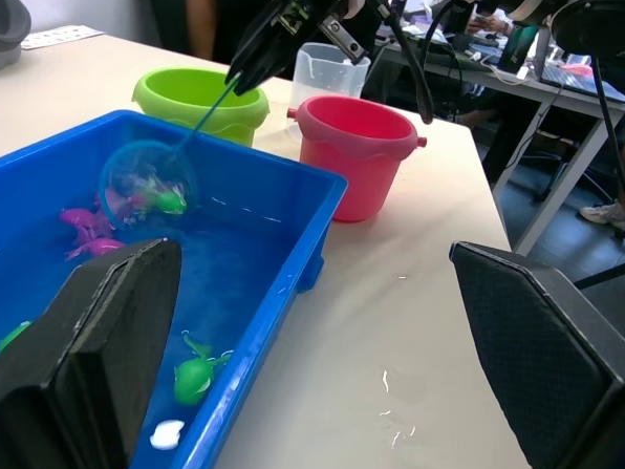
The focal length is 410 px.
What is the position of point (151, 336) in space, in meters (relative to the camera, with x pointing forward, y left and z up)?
(0.078, 0.031, -0.019)

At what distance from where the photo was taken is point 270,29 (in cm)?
30.4

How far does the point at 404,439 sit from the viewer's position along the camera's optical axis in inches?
9.47

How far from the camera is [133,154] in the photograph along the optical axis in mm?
317

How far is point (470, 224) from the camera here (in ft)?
1.520

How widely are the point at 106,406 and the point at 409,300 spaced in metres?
0.300

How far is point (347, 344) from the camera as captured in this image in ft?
0.944

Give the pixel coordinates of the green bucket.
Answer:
[199,97]

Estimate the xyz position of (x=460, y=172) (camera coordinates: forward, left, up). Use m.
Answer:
(0.573, -0.205, 0.086)

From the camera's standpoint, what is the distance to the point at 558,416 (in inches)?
2.53

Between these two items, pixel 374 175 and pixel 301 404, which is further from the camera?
pixel 374 175

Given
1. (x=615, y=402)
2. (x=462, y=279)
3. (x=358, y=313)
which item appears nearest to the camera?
(x=615, y=402)

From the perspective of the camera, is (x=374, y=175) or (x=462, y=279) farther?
(x=374, y=175)

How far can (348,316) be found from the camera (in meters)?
0.309

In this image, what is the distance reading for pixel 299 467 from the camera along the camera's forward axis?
0.214 m

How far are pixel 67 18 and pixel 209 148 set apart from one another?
70.0 centimetres

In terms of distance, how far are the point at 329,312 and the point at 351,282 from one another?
0.042m

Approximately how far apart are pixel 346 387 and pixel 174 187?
0.205 metres
